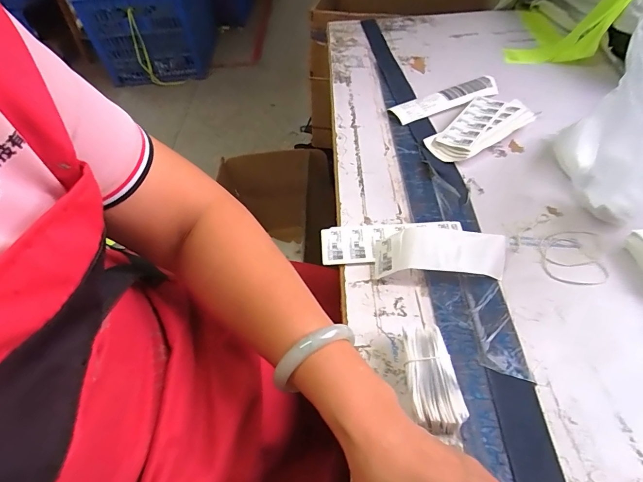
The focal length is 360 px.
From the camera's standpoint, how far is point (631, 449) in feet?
0.931

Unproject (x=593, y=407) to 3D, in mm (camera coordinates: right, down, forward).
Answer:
(227, 139, 304)

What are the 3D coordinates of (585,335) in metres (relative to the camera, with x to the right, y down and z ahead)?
(0.249, 0.090, 0.344)

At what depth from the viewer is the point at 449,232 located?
0.392 metres

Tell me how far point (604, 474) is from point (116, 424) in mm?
349

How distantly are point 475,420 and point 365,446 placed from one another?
12.7cm

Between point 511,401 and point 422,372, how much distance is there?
0.273ft

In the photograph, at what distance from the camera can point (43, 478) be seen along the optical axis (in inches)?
6.18

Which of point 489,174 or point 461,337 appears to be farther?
point 489,174

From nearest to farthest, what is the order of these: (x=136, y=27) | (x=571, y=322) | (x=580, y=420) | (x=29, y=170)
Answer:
(x=29, y=170)
(x=580, y=420)
(x=571, y=322)
(x=136, y=27)

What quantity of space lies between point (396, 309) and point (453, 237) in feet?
0.322

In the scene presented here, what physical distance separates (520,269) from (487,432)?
0.589 feet

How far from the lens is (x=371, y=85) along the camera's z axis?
66.8 centimetres

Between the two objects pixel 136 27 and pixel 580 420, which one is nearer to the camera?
pixel 580 420

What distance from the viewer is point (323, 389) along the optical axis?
0.240 m

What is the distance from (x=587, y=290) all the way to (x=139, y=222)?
423 millimetres

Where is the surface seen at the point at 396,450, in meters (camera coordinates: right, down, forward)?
(0.045, 0.127, 0.221)

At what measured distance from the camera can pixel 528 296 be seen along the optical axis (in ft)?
1.211

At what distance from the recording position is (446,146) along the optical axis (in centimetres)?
52.0

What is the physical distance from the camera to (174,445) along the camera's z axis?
251mm

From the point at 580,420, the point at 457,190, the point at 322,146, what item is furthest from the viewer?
the point at 322,146

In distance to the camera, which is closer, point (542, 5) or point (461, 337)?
point (461, 337)

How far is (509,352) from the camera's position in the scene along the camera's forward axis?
0.335 metres
